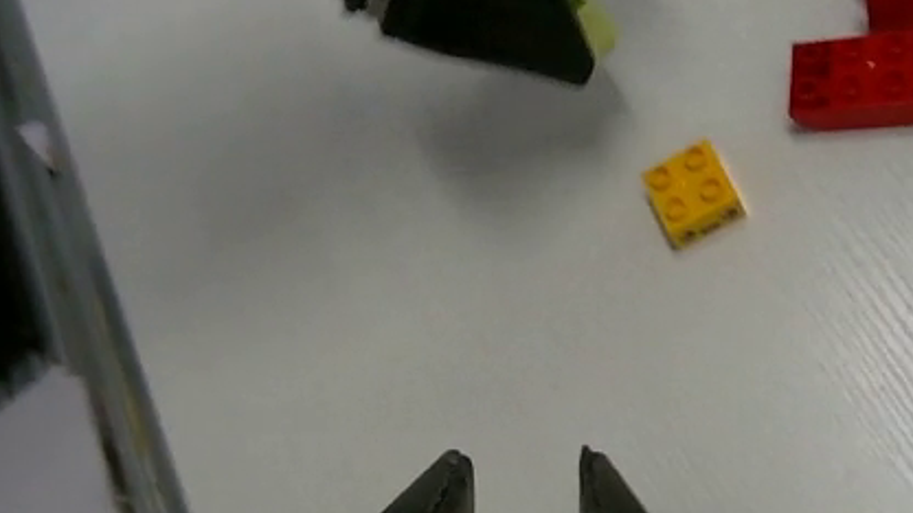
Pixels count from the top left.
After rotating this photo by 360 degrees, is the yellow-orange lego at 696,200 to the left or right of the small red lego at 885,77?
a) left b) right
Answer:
a) left
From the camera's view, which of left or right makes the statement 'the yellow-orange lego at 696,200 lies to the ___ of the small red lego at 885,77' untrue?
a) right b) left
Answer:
a) right
